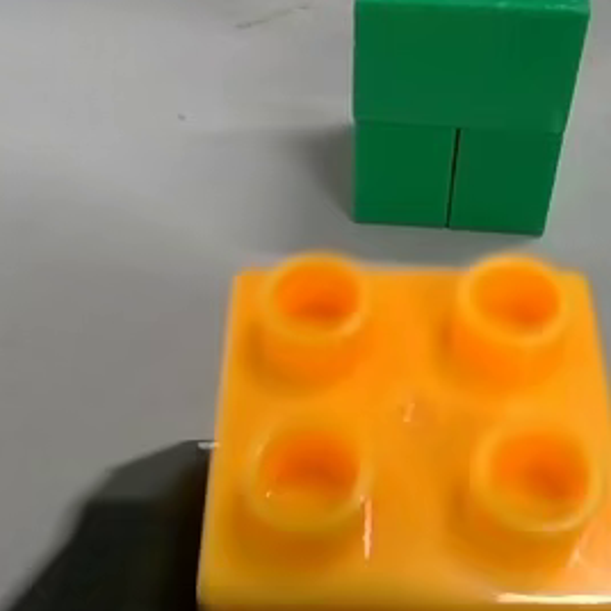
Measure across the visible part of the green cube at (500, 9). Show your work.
Physical size: about 3.0 cm
Edges: (356, 4), (588, 13)
Size in the image = sqrt((588 - 356)^2 + (13 - 4)^2) = 232 px
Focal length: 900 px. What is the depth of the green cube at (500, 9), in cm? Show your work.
Depth = focal length * physical size / size in the image = 900 * 3.0 / 232 = 11.6 cm
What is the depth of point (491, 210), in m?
0.14
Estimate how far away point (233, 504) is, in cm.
7.4
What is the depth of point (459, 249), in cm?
14.1
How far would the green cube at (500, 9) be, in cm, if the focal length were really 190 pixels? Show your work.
Depth = focal length * physical size / size in the image = 190 * 3.0 / 232 = 2.5 cm
